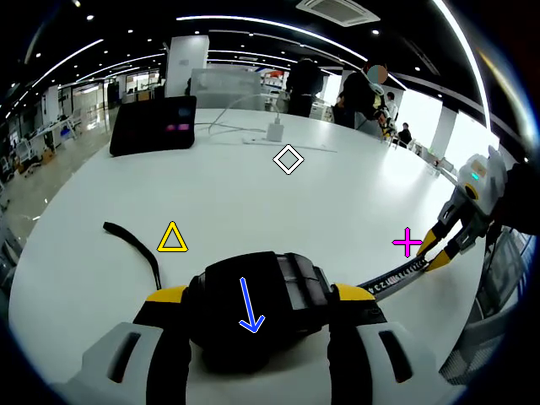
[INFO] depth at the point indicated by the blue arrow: 63 mm
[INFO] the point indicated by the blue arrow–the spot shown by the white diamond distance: 384 mm
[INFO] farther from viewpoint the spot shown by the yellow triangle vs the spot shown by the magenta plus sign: the spot shown by the magenta plus sign
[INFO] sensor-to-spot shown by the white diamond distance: 406 mm
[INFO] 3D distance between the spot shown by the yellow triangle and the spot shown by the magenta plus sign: 361 mm
